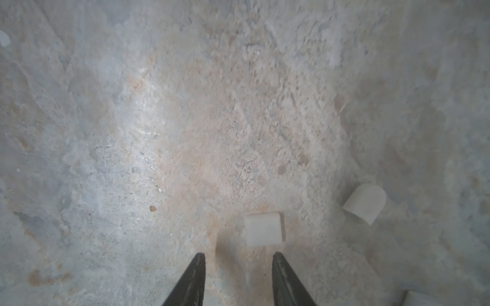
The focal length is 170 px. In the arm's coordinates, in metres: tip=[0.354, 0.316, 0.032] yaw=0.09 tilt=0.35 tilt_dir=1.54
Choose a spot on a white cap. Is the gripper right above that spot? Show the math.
White cap: at (263, 228)
Where the gripper would land: (238, 243)
Error right in the picture ≈ 0.015 m
Error up in the picture ≈ 0.012 m
Picture right, in the arm's axes = (cos(yaw), sin(yaw)) = (cos(0.09), sin(0.09)) = (0.996, 0.090)
Picture up, in the arm's axes = (-sin(yaw), cos(yaw)) = (-0.090, 0.996)
Move = error right × picture right + error up × picture up = 0.015 × (0.996, 0.090) + 0.012 × (-0.090, 0.996) = (0.014, 0.013) m
Goal = tip + move = (0.354, 0.316) + (0.014, 0.013) = (0.368, 0.329) m
Length of the move = √(0.014² + 0.013²) = 0.019 m
Lined up (within 0.02 m)? 0.019 < 0.02, so yes
